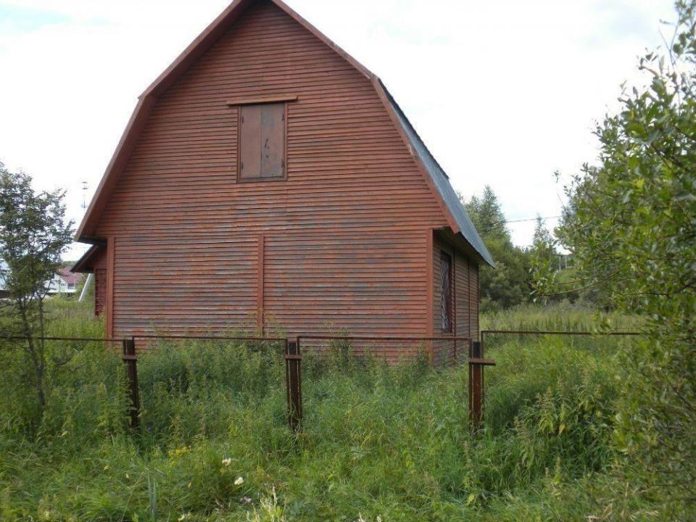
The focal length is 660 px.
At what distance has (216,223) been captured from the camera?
12219 mm

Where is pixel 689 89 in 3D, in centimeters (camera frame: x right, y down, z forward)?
(135, -68, 260)

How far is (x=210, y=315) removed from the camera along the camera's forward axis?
479 inches

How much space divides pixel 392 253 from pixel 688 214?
9.02 meters

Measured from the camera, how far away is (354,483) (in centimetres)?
546

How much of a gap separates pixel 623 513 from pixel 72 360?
7.24 meters

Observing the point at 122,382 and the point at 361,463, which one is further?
the point at 122,382

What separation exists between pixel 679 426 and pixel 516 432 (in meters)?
3.21

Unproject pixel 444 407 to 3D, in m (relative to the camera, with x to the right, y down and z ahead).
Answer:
(0.94, 1.44, 6.47)

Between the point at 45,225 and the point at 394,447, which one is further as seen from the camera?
the point at 45,225

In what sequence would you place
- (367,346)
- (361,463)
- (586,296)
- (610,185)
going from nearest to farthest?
(610,185)
(361,463)
(367,346)
(586,296)

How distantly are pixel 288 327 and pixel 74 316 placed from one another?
9601 millimetres

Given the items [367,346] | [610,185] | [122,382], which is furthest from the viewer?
[367,346]

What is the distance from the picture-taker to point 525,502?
496cm

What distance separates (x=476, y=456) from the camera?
18.4 feet

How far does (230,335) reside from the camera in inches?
460

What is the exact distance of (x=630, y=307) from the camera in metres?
3.18

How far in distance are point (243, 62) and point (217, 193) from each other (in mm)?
2477

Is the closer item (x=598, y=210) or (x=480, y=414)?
(x=598, y=210)

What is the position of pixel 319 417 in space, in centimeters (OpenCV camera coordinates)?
(-29, 160, 673)

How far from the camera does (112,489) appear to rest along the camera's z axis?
5445 millimetres

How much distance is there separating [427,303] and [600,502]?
7.24 metres

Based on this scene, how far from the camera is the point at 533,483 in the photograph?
529cm
